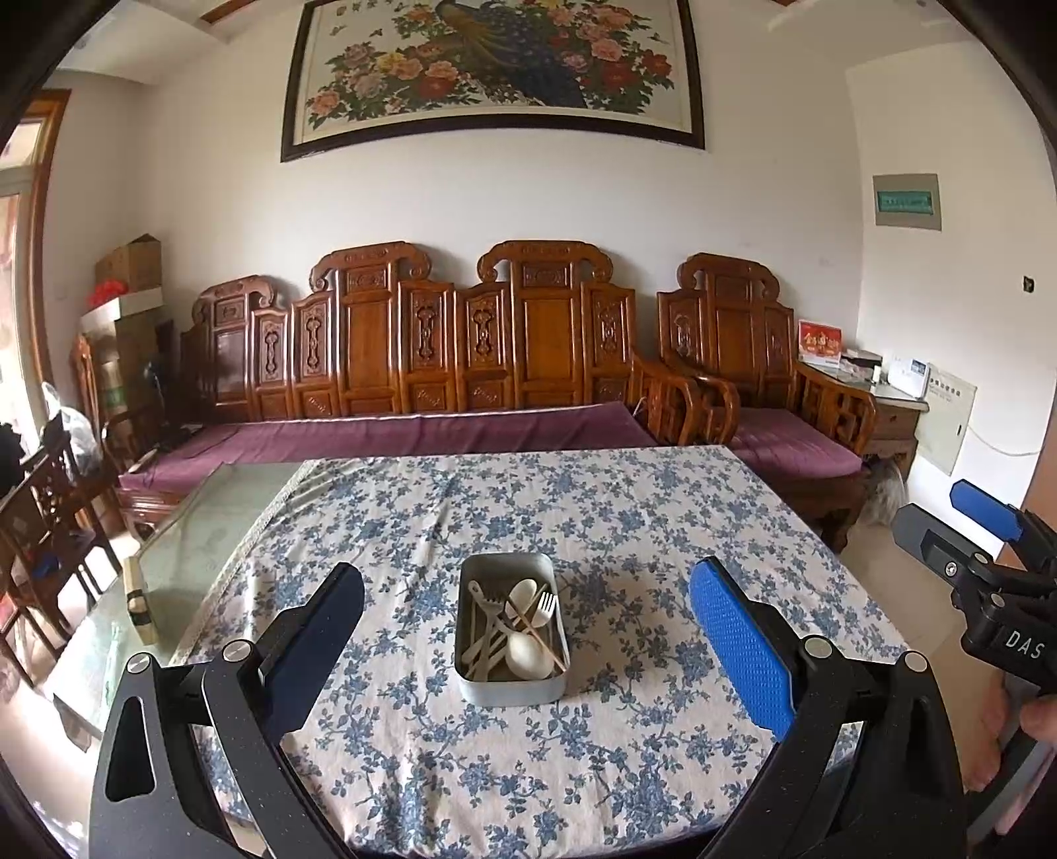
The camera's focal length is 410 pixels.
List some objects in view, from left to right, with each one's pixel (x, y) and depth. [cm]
wooden sofa: [380, 356], 150.0 cm
grey metal tray: [498, 573], 55.6 cm
wooden armchair: [806, 433], 129.5 cm

